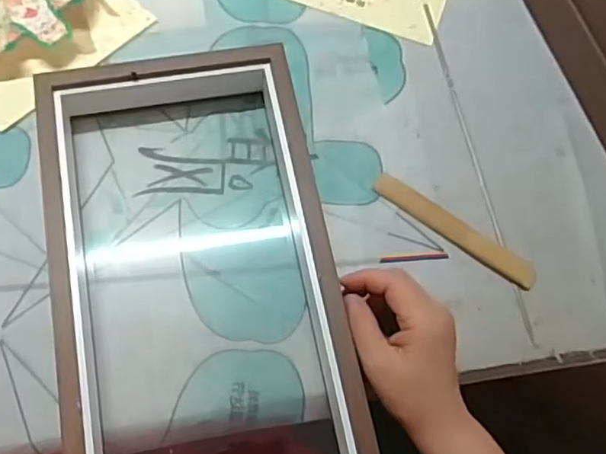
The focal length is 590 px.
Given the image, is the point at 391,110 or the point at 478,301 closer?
the point at 478,301

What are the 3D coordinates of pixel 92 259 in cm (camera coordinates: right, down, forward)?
(-16.2, 2.5, 44.1)

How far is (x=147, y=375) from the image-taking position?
0.43 metres

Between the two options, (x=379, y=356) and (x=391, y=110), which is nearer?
(x=379, y=356)

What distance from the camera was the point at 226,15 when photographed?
1.827 feet

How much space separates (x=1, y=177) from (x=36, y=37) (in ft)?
0.42

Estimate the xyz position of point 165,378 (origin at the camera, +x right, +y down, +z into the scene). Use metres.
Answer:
(-0.102, 0.113, 0.428)

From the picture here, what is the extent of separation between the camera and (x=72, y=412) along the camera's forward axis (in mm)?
365

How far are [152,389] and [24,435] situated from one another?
0.311ft

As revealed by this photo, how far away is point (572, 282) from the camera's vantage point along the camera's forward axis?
0.49m

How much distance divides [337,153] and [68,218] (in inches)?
8.86

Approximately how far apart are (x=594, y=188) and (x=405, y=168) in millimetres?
161

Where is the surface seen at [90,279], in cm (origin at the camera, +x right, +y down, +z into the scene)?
(-16.2, 4.0, 43.5)

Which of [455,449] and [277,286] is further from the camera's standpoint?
[277,286]

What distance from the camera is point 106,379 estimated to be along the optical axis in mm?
417

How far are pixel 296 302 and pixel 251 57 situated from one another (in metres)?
0.20

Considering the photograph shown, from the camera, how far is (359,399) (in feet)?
1.29

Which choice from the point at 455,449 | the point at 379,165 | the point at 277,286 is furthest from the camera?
the point at 379,165

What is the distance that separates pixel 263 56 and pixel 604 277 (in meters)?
0.32

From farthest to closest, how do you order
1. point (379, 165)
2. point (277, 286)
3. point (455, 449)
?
1. point (379, 165)
2. point (277, 286)
3. point (455, 449)

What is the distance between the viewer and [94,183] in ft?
1.55

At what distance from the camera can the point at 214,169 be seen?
0.49 metres

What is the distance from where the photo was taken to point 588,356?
0.47m
